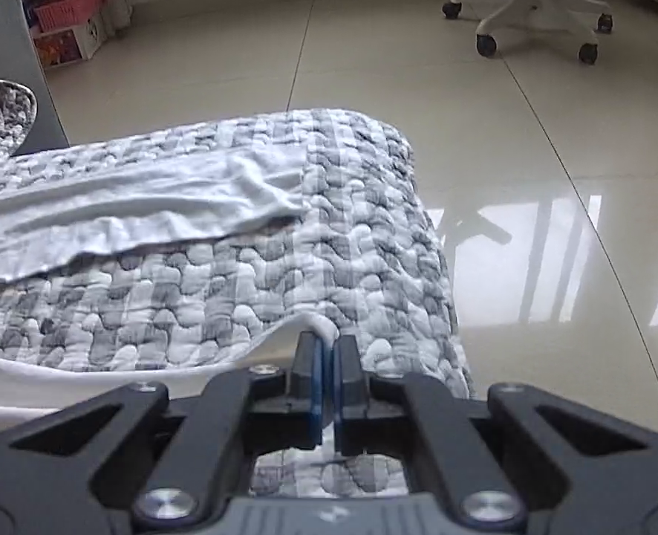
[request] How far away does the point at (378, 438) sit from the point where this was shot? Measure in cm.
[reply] 9.5 cm from the camera.
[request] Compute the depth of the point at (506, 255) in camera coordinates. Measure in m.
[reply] That's 0.864 m.
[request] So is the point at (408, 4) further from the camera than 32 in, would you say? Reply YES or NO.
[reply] YES.
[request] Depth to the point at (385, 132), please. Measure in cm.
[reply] 48.5 cm from the camera.
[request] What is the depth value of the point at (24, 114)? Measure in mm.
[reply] It's about 699 mm away.
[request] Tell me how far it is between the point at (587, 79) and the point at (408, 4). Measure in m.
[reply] 0.800 m
